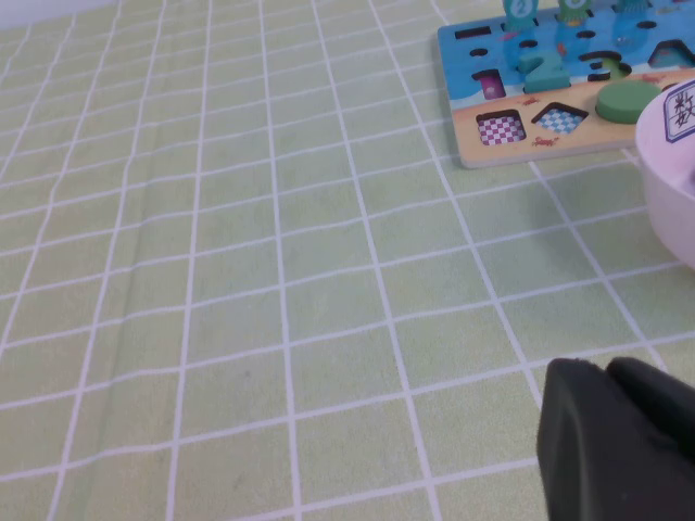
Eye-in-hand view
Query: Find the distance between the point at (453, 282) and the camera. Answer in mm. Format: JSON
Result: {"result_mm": 312}
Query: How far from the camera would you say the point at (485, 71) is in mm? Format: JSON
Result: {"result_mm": 444}
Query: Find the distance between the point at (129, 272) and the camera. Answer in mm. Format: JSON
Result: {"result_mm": 360}
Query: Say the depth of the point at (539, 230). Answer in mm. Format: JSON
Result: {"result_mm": 328}
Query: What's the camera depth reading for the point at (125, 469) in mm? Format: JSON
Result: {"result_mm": 267}
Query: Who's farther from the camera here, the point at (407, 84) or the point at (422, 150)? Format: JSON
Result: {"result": "point at (407, 84)"}
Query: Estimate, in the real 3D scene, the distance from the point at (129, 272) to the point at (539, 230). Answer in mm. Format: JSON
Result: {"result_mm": 216}
